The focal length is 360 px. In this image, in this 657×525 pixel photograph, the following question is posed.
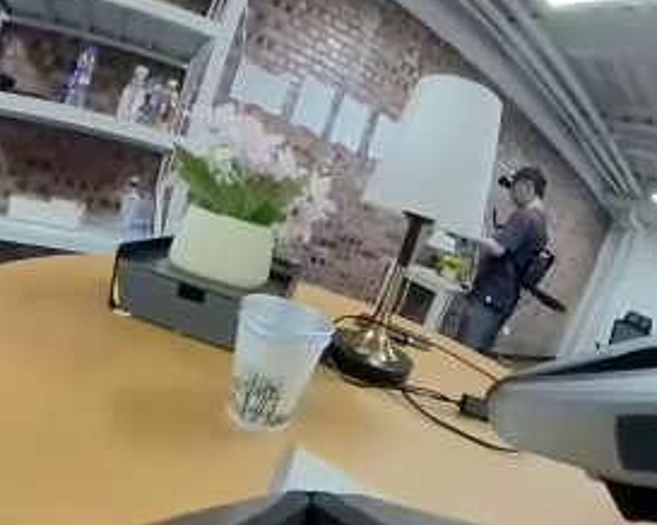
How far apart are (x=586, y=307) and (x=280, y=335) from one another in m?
5.920

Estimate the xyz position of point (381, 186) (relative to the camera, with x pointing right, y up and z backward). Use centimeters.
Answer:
(6.2, 8.9, -42.4)

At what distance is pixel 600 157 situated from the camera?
136.51 inches

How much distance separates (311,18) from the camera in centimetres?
187.4

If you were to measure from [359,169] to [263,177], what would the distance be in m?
1.967

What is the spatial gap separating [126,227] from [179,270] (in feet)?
3.615

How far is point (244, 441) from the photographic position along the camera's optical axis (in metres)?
0.246

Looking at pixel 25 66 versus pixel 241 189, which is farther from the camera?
pixel 25 66

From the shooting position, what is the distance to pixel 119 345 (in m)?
0.314

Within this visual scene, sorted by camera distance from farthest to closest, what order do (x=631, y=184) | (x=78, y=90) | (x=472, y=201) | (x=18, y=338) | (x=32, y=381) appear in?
(x=631, y=184), (x=78, y=90), (x=472, y=201), (x=18, y=338), (x=32, y=381)

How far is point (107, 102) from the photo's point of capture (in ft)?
4.908

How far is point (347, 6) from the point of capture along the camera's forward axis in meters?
1.953

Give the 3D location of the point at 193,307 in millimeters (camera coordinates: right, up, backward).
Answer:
(-147, -47, -378)

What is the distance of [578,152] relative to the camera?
3582mm

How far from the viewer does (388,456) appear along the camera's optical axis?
287 millimetres

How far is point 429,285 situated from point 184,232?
2.055 metres

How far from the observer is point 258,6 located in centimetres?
171.3

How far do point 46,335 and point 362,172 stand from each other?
2196 mm

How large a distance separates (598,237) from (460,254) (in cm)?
325.3

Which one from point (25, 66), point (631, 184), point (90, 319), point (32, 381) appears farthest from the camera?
point (631, 184)

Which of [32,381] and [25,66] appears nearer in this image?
[32,381]

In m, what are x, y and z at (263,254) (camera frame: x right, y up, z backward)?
(-0.077, 0.011, -0.428)
